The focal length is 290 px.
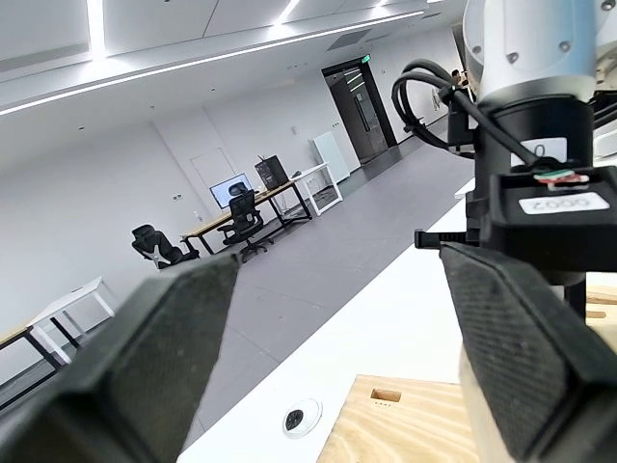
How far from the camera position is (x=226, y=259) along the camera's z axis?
0.295 feet

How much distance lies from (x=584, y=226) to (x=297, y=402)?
1.269 feet

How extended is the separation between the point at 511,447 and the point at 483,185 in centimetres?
14.4

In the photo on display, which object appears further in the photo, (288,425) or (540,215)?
(288,425)

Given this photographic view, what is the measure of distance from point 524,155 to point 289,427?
0.376 meters

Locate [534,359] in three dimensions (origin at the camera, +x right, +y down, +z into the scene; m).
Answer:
(0.041, 0.022, 0.056)

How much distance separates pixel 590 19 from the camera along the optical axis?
0.142 m

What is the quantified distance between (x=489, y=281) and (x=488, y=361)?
0.81 inches

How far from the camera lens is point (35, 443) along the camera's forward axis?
0.042 meters

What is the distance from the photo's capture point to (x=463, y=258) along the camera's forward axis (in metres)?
0.082

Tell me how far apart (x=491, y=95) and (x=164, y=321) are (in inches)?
7.74

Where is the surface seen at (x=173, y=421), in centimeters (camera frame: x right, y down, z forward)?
(-3.2, 3.9, 6.5)

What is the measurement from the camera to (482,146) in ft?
0.590

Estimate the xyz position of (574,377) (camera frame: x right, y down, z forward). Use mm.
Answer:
(41, 21, 46)

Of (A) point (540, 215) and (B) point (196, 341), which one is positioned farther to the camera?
(A) point (540, 215)

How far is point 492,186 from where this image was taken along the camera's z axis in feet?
0.478

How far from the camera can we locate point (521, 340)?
6.0 cm

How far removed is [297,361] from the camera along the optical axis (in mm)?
469

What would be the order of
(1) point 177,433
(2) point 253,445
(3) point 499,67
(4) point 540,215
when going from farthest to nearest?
(2) point 253,445
(3) point 499,67
(4) point 540,215
(1) point 177,433

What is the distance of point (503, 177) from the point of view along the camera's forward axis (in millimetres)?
145

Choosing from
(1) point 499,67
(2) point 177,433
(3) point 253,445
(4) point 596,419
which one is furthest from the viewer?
(3) point 253,445

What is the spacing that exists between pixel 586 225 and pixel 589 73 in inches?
3.83

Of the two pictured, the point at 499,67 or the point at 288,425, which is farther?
the point at 288,425
